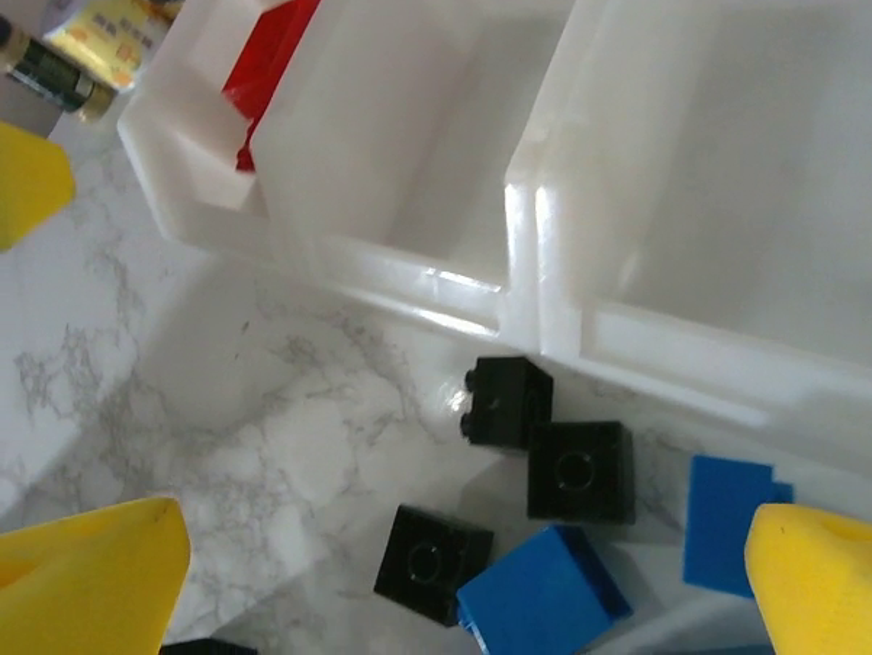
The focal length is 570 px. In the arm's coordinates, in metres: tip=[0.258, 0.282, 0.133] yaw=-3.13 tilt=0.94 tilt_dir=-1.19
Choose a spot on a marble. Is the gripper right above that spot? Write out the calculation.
Marble: at (169, 368)
Going straight down, the gripper lands at: (625, 550)
Error right in the image ~ -0.250 m
Error up in the image ~ 0.098 m
Image right, in the arm's axes = (cos(yaw), sin(yaw)) = (cos(-3.13), sin(-3.13)) = (-1.000, -0.012)
Image up, in the arm's axes = (-sin(yaw), cos(yaw)) = (0.012, -1.000)
Move = error right * image right + error up * image up = -0.250 * (-1.000, -0.012) + 0.098 * (0.012, -1.000) = (0.251, -0.095) m
New position = tip + move = (0.258, 0.282) + (0.251, -0.095) = (0.509, 0.187) m
Distance to move = sqrt(0.251**2 + (-0.095)**2) = 0.268 m
Lined up (within 0.02 m)? 0.268 >= 0.02, so no
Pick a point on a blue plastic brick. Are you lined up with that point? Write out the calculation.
Blue plastic brick: at (546, 600)
Going straight down, the gripper lands at: (625, 550)
Error right in the image ~ -0.018 m
Error up in the image ~ -0.015 m
Image right, in the arm's axes = (cos(yaw), sin(yaw)) = (cos(-3.13), sin(-3.13)) = (-1.000, -0.012)
Image up, in the arm's axes = (-sin(yaw), cos(yaw)) = (0.012, -1.000)
Move = error right * image right + error up * image up = -0.018 * (-1.000, -0.012) + (-0.015) * (0.012, -1.000) = (0.018, 0.015) m
New position = tip + move = (0.258, 0.282) + (0.018, 0.015) = (0.276, 0.297) m
Distance to move = sqrt(0.018**2 + 0.015**2) = 0.023 m
Lined up (within 0.02 m)? 0.023 >= 0.02, so no
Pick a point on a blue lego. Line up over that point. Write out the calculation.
Blue lego: at (730, 488)
Going straight down, the gripper lands at: (625, 550)
Error right in the image ~ 0.037 m
Error up in the image ~ 0.013 m
Image right, in the arm's axes = (cos(yaw), sin(yaw)) = (cos(-3.13), sin(-3.13)) = (-1.000, -0.012)
Image up, in the arm's axes = (-sin(yaw), cos(yaw)) = (0.012, -1.000)
Move = error right * image right + error up * image up = 0.037 * (-1.000, -0.012) + 0.013 * (0.012, -1.000) = (-0.037, -0.013) m
New position = tip + move = (0.258, 0.282) + (-0.037, -0.013) = (0.221, 0.269) m
Distance to move = sqrt((-0.037)**2 + (-0.013)**2) = 0.039 m
Already lined up (within 0.02 m)? 0.039 >= 0.02, so no
